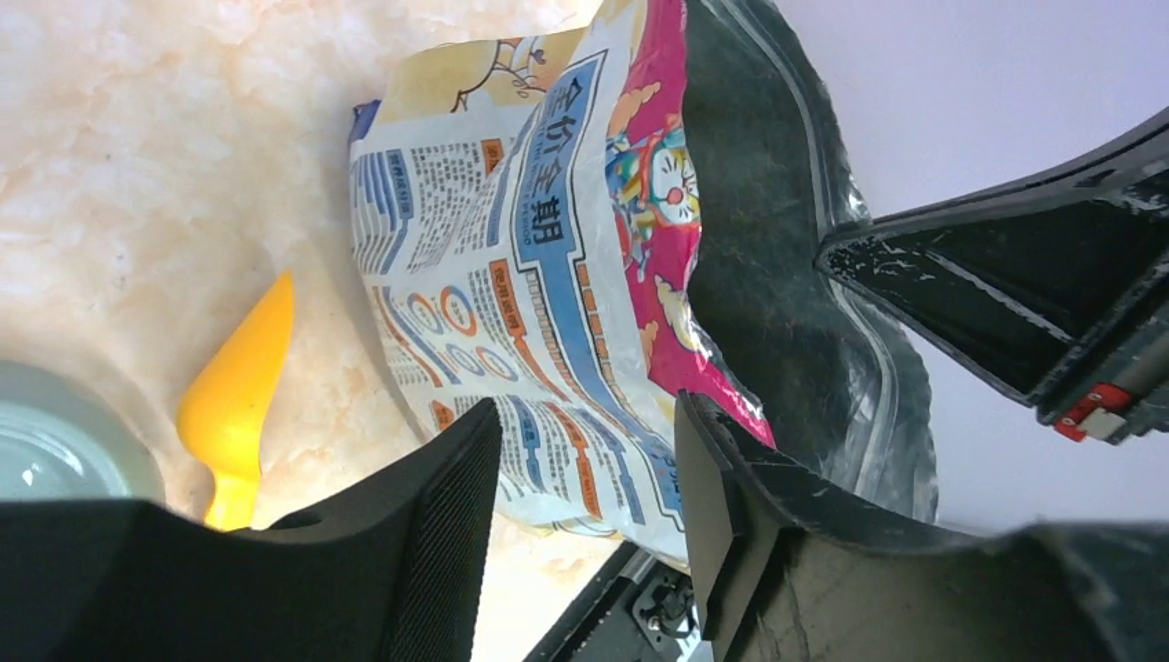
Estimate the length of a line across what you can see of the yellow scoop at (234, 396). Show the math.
Real size ≈ 4.3 cm
Edge pixels: (190, 387), (270, 404)
Apparent size = √((270 − 190)² + (404 − 387)²) = 82 px
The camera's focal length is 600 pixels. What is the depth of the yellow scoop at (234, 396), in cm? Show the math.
Distance = focal length × real size / apparent size = 600 × 4.3 / 82 = 31.5 cm
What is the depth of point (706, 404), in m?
0.14
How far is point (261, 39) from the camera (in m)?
0.37
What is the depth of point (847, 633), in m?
0.06
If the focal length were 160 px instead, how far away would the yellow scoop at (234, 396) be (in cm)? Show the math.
Distance = focal length × real size / apparent size = 160 × 4.3 / 82 = 8.4 cm
